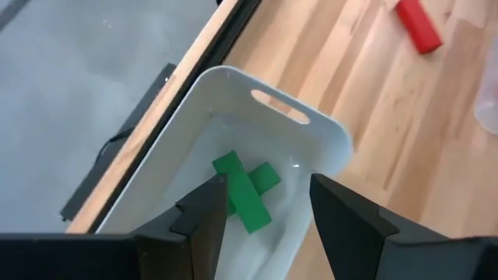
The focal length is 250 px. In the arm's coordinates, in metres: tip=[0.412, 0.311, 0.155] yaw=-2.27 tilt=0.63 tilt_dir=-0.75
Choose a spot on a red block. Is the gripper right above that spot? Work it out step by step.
Red block: at (410, 12)
Spot straight below the gripper: (257, 202)
Error right in the image ≈ 0.197 m
Error up in the image ≈ 0.235 m
Image right, in the arm's axes = (cos(yaw), sin(yaw)) = (cos(-2.27), sin(-2.27)) = (-0.644, -0.765)
Image up, in the arm's axes = (-sin(yaw), cos(yaw)) = (0.765, -0.644)
Move = error right × image right + error up × image up = 0.197 × (-0.644, -0.765) + 0.235 × (0.765, -0.644) = (0.053, -0.302) m
New position = tip + move = (0.412, 0.311) + (0.053, -0.302) = (0.465, 0.009) m
Distance to move = √(0.053² + (-0.302)²) = 0.307 m
Lined up (within 0.02 m)? 0.307 ≥ 0.02, so no
